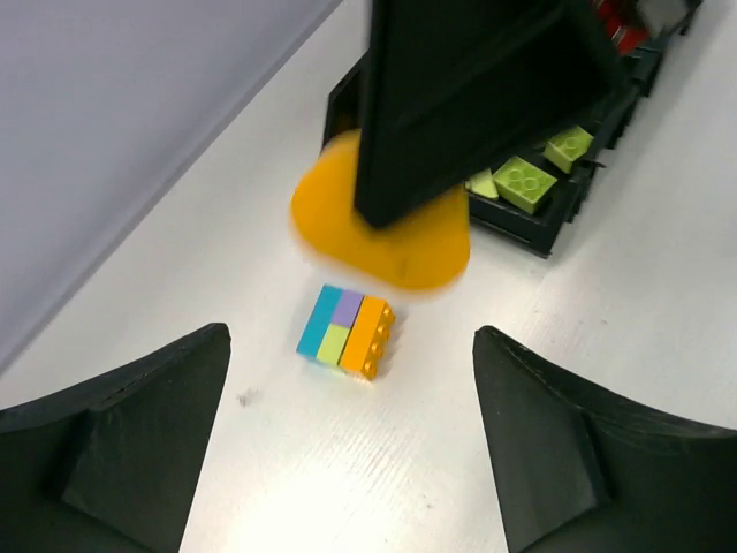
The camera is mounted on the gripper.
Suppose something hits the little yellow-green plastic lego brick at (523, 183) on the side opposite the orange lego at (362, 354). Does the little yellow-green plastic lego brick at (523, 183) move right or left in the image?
Left.
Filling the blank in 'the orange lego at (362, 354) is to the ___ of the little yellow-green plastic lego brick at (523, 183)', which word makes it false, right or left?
Right.
